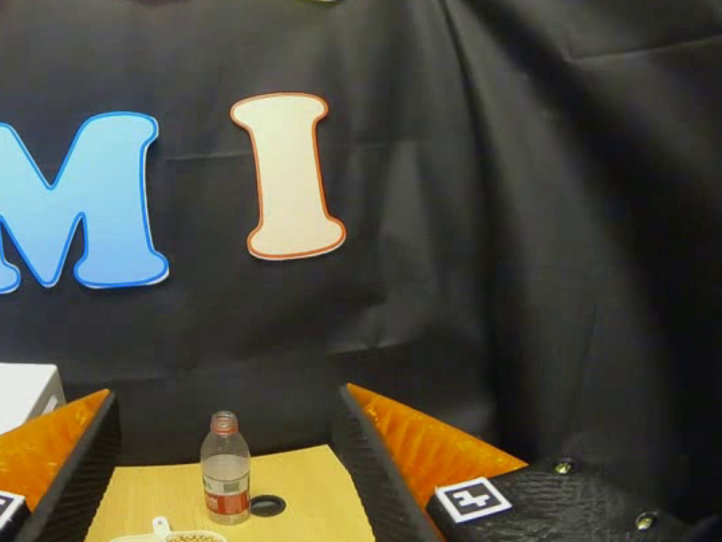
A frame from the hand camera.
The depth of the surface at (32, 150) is 47.1 centimetres.
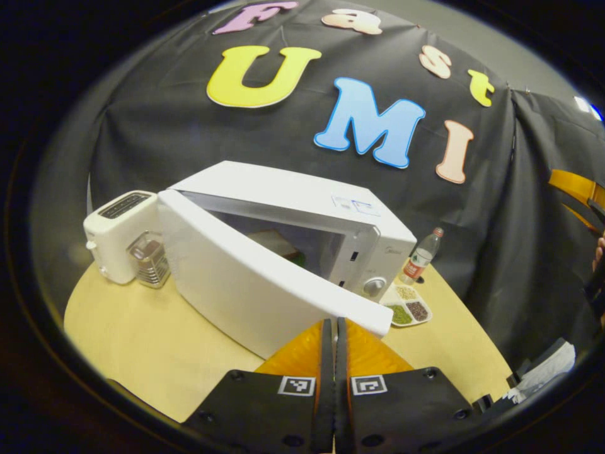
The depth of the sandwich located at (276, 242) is 53.1 centimetres.
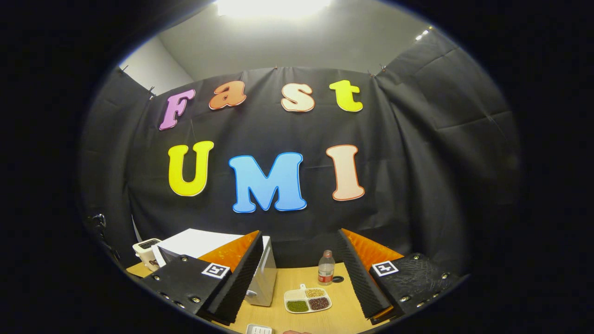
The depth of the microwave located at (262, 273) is 33.9 centimetres.
